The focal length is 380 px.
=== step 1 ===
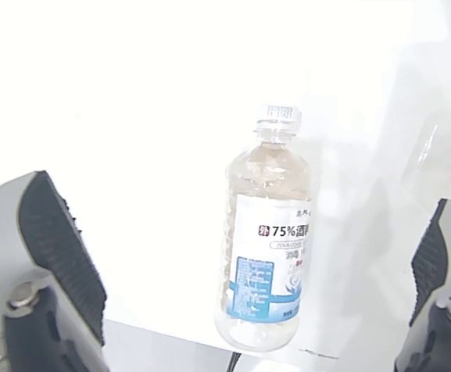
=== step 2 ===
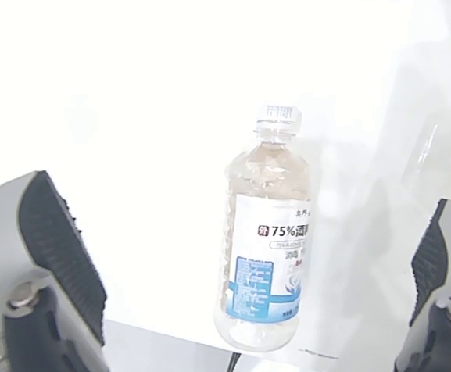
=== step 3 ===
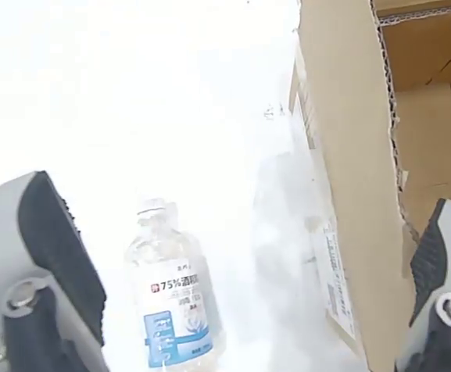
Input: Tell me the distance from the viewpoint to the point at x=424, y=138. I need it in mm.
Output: 387
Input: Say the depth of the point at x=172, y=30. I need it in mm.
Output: 450
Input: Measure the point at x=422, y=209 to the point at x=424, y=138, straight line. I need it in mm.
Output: 76
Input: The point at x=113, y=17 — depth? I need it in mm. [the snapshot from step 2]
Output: 304
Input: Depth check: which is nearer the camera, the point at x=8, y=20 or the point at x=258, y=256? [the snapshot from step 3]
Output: point at x=258, y=256
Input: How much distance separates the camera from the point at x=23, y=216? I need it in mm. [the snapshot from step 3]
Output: 97
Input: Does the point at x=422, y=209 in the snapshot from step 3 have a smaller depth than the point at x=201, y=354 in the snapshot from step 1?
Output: yes
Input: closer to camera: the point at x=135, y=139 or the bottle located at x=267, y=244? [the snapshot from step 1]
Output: bottle located at x=267, y=244
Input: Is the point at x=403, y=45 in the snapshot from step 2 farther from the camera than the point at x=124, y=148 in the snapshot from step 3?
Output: no
